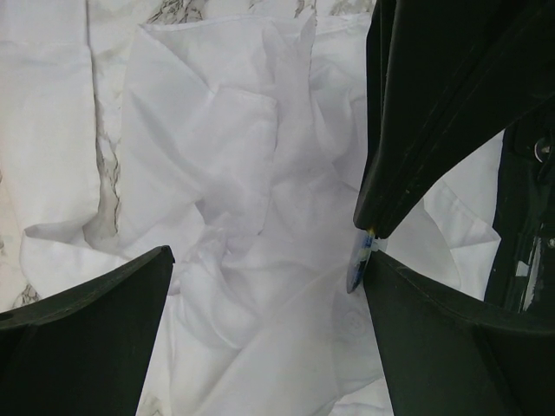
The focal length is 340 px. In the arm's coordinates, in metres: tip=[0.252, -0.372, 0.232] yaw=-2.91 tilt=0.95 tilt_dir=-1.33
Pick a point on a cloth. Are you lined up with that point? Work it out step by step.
Cloth: pixel (244, 117)
Where the gripper would land if lowered vertically: (275, 244)
Error right in the picture ≈ -0.029 m
Error up in the picture ≈ 0.118 m
Picture right, in the arm's axes = (cos(yaw), sin(yaw)) = (cos(-2.91), sin(-2.91)) = (-0.973, -0.230)
Picture up, in the arm's axes = (-sin(yaw), cos(yaw)) = (0.230, -0.973)
Move = error right × picture right + error up × picture up = -0.029 × (-0.973, -0.230) + 0.118 × (0.230, -0.973) = (0.055, -0.108) m
New position = tip + move = (0.252, -0.372) + (0.055, -0.108) = (0.307, -0.480) m
Distance to move = √(0.055² + (-0.108)²) = 0.121 m
Lined up (within 0.02 m)? 0.121 ≥ 0.02, so no
